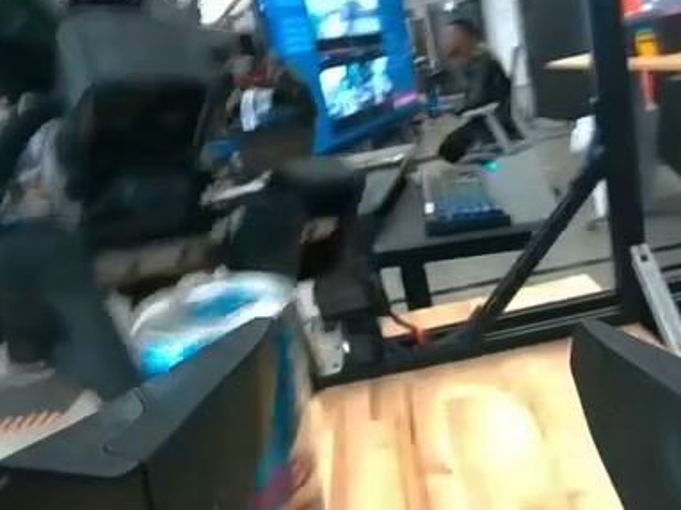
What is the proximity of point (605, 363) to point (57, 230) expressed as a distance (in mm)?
172

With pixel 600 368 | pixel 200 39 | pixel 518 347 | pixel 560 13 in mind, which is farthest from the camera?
pixel 560 13

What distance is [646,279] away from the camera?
0.678m

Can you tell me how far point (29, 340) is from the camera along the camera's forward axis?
198 millimetres

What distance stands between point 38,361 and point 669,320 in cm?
66.2

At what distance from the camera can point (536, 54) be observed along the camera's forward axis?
4034 mm

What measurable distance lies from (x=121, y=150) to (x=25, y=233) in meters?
0.045

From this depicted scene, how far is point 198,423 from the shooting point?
0.071 meters

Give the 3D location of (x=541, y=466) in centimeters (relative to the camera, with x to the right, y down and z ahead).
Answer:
(19.0, 20.0, 53.6)

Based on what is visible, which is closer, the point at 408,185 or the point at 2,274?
the point at 2,274

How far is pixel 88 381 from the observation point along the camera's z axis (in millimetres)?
181

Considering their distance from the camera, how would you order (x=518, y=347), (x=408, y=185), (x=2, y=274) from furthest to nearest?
(x=408, y=185) → (x=518, y=347) → (x=2, y=274)

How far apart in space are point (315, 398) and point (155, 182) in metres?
0.563

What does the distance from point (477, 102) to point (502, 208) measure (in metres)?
3.007

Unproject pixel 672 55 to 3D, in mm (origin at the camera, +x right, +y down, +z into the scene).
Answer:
(1361, -815, 2249)

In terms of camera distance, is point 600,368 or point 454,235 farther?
point 454,235

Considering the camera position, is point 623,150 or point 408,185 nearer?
point 623,150

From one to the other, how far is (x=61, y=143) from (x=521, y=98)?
14.120 feet

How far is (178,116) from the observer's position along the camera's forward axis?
0.700ft

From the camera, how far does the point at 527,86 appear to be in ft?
13.457

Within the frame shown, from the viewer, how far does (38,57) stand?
237mm

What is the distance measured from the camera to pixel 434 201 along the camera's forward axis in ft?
3.720

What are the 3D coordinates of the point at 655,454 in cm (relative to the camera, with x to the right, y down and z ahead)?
(4.4, 2.8, 7.8)
